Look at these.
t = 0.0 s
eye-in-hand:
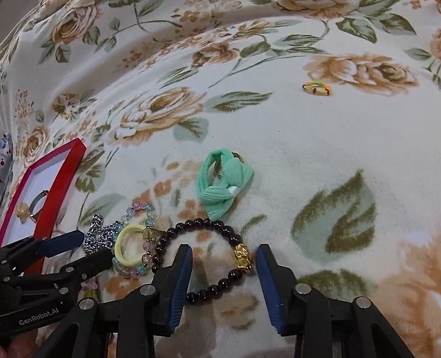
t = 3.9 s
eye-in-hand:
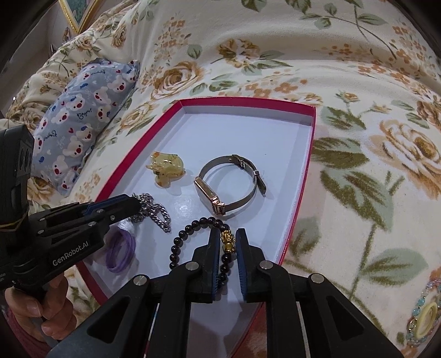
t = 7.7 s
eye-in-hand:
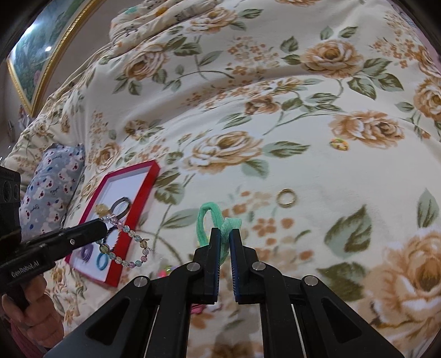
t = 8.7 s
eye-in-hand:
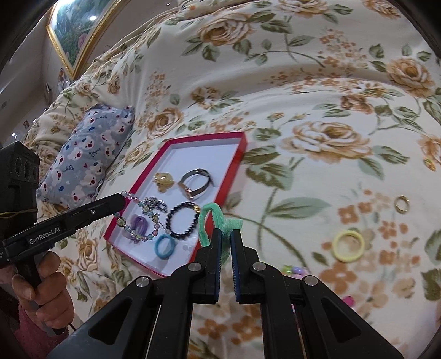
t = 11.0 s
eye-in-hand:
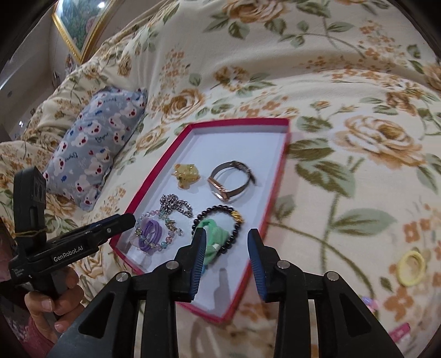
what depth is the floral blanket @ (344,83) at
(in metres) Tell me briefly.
Looks like 0.251m.

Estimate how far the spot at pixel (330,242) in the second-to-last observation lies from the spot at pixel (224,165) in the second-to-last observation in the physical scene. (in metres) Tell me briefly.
My estimate is 0.226m.

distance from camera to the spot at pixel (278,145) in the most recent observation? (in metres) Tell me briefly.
Maybe 0.250m.

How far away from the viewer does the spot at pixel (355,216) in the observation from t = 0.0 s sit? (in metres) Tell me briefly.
Looks like 0.106m.

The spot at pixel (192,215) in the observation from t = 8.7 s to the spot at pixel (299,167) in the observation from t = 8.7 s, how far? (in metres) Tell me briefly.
I get 0.182m.

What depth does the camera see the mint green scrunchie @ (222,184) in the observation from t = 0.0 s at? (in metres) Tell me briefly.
Around 0.144m.

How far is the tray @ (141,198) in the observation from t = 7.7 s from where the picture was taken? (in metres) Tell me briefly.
Depth: 0.317m.

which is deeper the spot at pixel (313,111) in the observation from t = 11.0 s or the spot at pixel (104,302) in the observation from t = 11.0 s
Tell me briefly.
The spot at pixel (313,111) in the observation from t = 11.0 s is farther.

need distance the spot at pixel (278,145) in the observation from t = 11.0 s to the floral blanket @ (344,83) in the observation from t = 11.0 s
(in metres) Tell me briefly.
Roughly 0.251m in a straight line.

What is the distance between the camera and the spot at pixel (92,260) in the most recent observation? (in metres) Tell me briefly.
Depth: 0.300m.

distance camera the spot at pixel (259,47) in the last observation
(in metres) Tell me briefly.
It's about 0.321m away.

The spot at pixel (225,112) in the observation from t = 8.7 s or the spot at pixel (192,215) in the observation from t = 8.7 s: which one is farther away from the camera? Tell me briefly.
The spot at pixel (225,112) in the observation from t = 8.7 s is the farther one.

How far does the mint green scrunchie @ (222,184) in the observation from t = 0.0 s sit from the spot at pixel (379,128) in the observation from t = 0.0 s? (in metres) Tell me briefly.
approx 0.138m

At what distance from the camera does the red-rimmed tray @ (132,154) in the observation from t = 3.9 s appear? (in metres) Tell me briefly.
Looks like 0.209m.

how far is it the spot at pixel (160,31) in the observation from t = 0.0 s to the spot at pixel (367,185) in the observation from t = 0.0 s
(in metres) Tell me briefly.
Around 0.480m, point to point.

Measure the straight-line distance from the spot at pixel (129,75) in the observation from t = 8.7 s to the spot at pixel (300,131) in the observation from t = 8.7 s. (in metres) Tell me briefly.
It's about 0.737m.

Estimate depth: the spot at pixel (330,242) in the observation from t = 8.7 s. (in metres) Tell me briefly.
That's 0.155m.

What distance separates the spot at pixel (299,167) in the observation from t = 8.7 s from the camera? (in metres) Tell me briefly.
0.238m from the camera.

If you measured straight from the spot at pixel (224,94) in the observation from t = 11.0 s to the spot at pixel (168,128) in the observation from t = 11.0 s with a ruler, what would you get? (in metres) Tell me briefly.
The distance is about 0.201m.

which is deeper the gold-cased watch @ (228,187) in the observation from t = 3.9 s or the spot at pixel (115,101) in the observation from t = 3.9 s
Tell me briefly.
The spot at pixel (115,101) in the observation from t = 3.9 s is the farther one.

